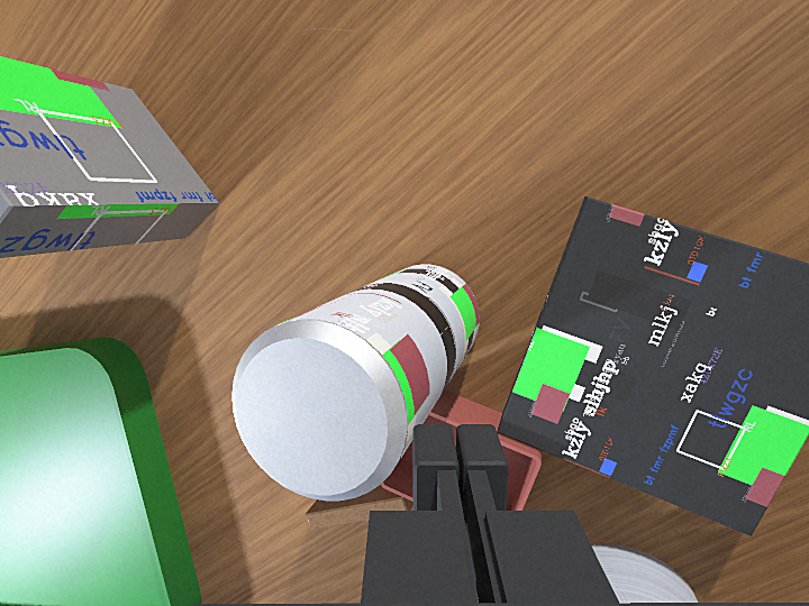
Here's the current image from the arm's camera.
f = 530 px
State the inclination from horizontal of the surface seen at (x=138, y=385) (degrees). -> roughly 90 deg
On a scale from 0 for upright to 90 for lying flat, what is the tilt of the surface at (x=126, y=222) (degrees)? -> roughly 0 deg
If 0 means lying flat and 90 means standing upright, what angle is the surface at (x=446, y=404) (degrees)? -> roughly 90 deg
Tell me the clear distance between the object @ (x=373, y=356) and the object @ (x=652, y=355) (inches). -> roughly 1.0 in
